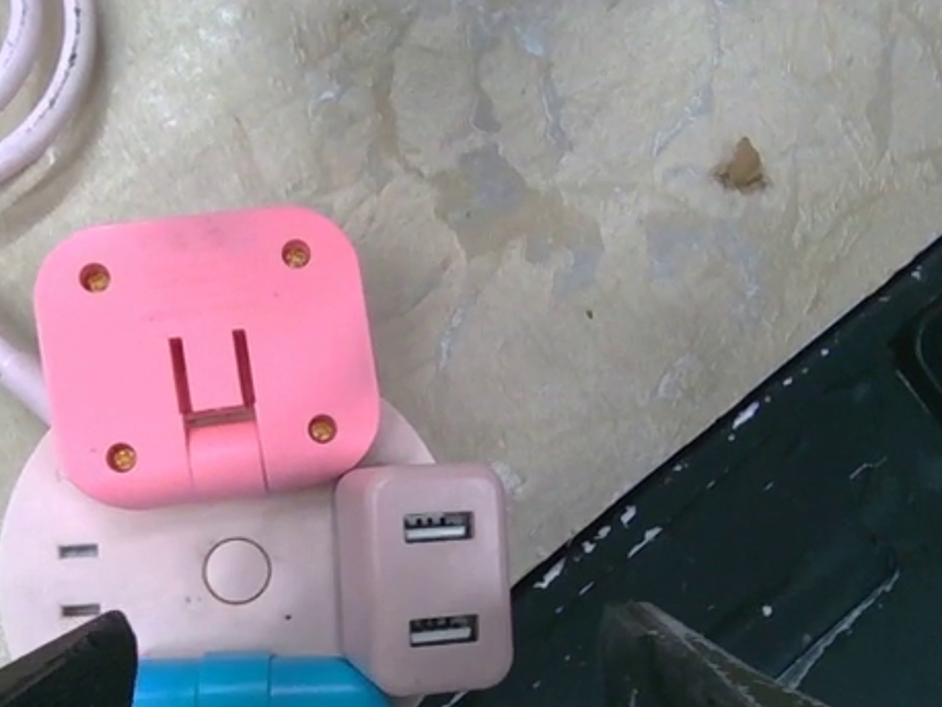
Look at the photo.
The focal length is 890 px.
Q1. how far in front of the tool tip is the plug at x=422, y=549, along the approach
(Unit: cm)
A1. 1.2 cm.

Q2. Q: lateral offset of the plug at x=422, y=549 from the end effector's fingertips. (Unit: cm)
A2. 0.7 cm to the right.

